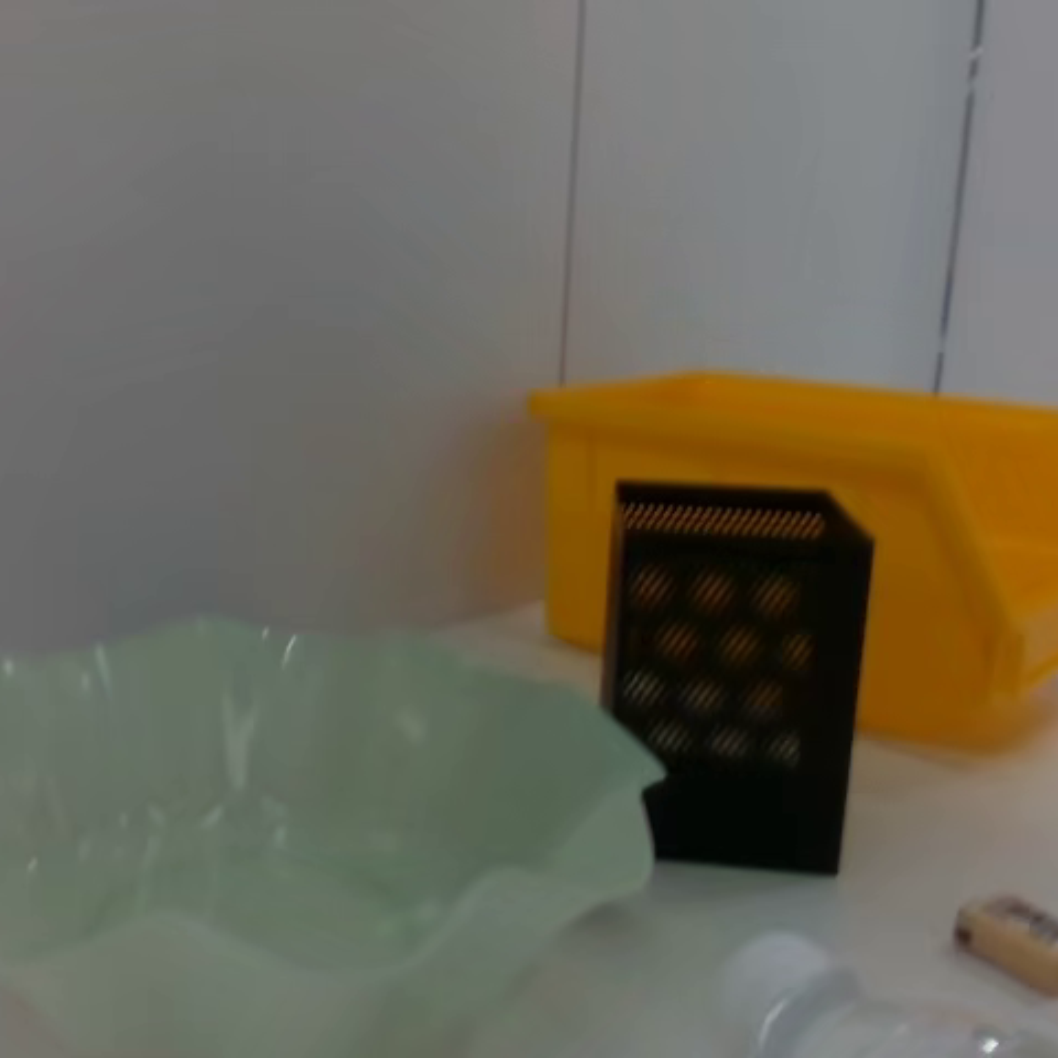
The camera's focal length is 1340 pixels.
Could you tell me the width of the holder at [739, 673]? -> 2.9 in.
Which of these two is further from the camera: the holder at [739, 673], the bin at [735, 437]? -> The bin.
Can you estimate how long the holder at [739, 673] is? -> 5.0 in.
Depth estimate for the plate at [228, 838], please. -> 16.8 in.
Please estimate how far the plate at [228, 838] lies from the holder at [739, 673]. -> 6.6 in.
